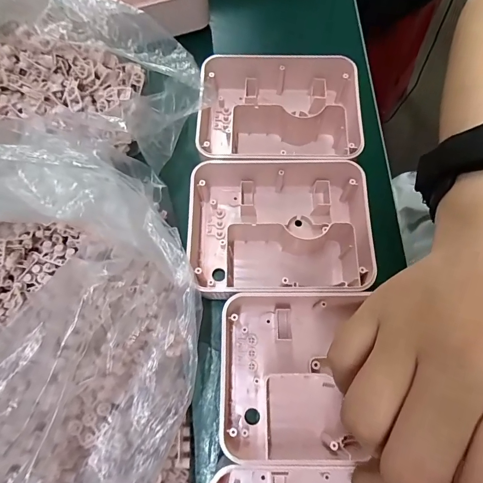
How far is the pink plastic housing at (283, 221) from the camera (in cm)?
25.9
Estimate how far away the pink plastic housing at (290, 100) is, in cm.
29.2
